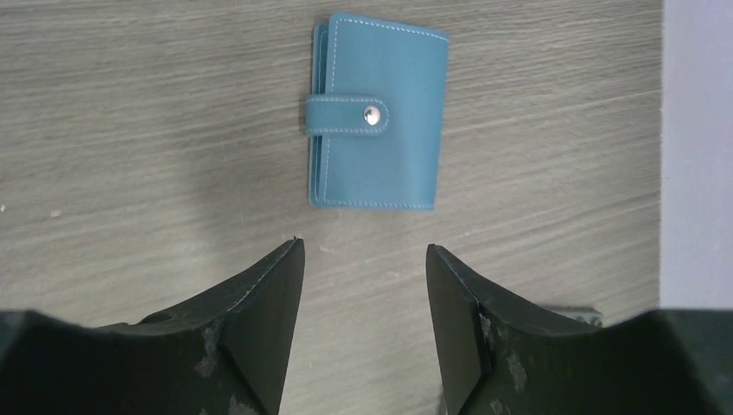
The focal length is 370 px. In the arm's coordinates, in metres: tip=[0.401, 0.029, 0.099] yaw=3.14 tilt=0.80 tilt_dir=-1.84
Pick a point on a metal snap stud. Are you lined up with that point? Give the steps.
Metal snap stud: at (372, 114)
Where the gripper would land, going straight down: (327, 219)
Offset right in the image ≈ 0.022 m
Offset up in the image ≈ 0.061 m
Image right, in the arm's axes = (cos(yaw), sin(yaw)) = (cos(3.14), sin(3.14)) = (-1.000, 0.002)
Image up, in the arm's axes = (-sin(yaw), cos(yaw)) = (-0.002, -1.000)
Move = offset right · image right + offset up · image up = 0.022 · (-1.000, 0.002) + 0.061 · (-0.002, -1.000) = (-0.022, -0.061) m
Target = tip + move = (0.401, 0.029) + (-0.022, -0.061) = (0.379, -0.032) m
Length of the move = √((-0.022)² + (-0.061)²) = 0.065 m
Lined up (within 0.02 m)? 0.065 ≥ 0.02, so no
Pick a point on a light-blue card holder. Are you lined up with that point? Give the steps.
Light-blue card holder: at (380, 60)
Where the gripper would land, going straight down: (327, 219)
Offset right in the image ≈ 0.027 m
Offset up in the image ≈ 0.091 m
Image right, in the arm's axes = (cos(yaw), sin(yaw)) = (cos(3.14), sin(3.14)) = (-1.000, 0.002)
Image up, in the arm's axes = (-sin(yaw), cos(yaw)) = (-0.002, -1.000)
Move = offset right · image right + offset up · image up = 0.027 · (-1.000, 0.002) + 0.091 · (-0.002, -1.000) = (-0.027, -0.091) m
Target = tip + move = (0.401, 0.029) + (-0.027, -0.091) = (0.374, -0.062) m
Length of the move = √((-0.027)² + (-0.091)²) = 0.095 m
Lined up (within 0.02 m)? 0.095 ≥ 0.02, so no
